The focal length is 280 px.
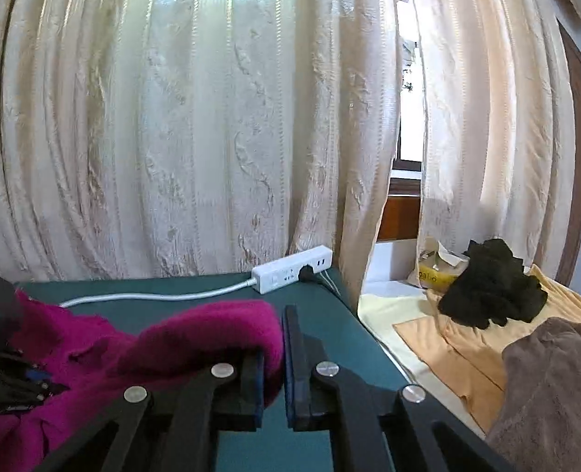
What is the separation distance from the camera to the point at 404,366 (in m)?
0.364

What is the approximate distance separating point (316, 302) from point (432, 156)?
415 mm

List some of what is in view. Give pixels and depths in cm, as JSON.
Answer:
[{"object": "table", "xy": [338, 304], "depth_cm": 47.0}, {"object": "black garment", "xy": [491, 290], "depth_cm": 48.0}, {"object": "white power strip", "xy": [292, 270], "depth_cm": 52.6}, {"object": "sweater", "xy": [186, 332], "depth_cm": 8.6}]

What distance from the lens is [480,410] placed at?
0.833 ft

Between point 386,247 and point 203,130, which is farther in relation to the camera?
point 386,247

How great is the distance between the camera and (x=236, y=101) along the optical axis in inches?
16.82

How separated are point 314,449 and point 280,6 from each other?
61.9 cm

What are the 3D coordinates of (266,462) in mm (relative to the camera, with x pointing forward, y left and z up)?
(206, 19, -213)

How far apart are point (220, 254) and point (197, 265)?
0.051m

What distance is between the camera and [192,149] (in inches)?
17.36

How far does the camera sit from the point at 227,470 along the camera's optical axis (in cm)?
19.3

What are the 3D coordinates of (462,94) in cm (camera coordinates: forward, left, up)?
(51.6, -40.6, 32.8)

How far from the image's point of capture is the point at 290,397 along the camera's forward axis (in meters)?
0.069

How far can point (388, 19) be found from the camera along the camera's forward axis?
1.306ft

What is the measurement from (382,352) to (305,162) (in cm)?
34.6

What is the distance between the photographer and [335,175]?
1.738 feet

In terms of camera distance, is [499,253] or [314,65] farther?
[499,253]
